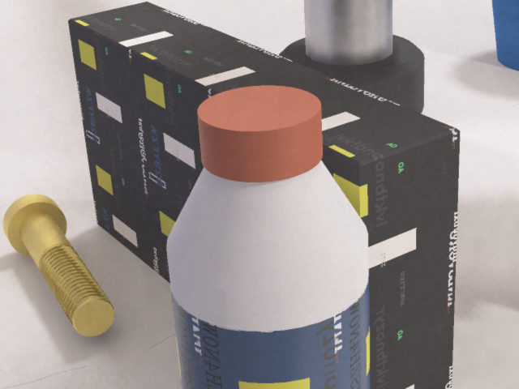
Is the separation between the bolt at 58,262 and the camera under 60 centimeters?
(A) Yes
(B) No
A
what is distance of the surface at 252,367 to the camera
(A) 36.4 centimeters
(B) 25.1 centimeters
B
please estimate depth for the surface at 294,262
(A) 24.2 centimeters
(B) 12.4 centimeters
A
